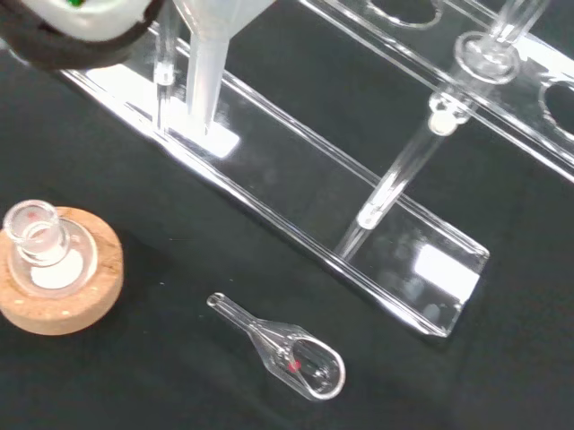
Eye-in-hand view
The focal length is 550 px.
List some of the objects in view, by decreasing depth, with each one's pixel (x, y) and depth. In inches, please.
1. clear acrylic rack: [415, 265], 17.3 in
2. clear glass tube: [306, 364], 14.6 in
3. clear glass tube: [424, 142], 13.8 in
4. round wooden stand: [76, 312], 12.9 in

